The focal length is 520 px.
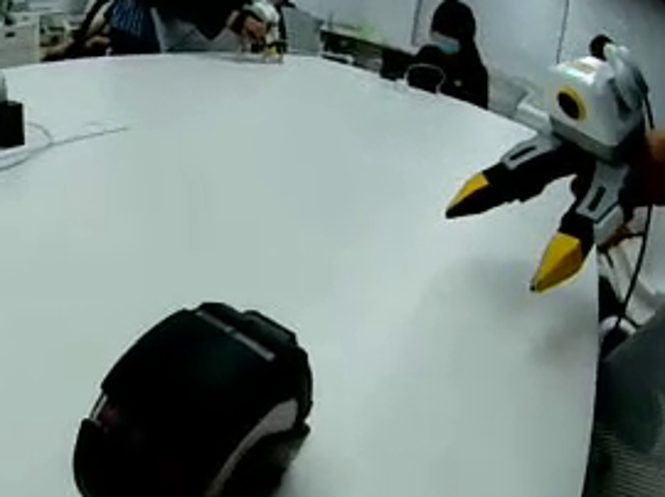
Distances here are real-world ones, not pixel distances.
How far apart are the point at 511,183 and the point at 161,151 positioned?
375 millimetres

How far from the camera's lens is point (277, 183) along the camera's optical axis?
545 millimetres

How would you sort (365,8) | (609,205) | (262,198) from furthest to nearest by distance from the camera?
(365,8), (262,198), (609,205)

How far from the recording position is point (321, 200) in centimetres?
52.6

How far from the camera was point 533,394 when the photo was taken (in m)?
0.325

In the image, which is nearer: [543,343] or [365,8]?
[543,343]

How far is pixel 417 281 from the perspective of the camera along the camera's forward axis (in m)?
0.418

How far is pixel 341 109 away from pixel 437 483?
0.883m

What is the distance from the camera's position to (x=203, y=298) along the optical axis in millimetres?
321

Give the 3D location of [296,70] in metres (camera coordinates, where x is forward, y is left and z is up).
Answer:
(1.524, 0.079, 0.541)

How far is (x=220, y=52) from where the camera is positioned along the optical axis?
1.600 meters

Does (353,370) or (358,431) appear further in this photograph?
(353,370)

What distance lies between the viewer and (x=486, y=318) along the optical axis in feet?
1.303

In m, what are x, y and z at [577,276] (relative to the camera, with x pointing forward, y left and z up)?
(0.546, -0.281, -0.017)

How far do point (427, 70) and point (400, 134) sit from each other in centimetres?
87.4

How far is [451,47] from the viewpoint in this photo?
88.70 inches

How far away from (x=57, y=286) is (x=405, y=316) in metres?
0.235

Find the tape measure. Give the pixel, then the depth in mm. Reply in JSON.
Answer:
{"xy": [188, 439], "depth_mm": 126}
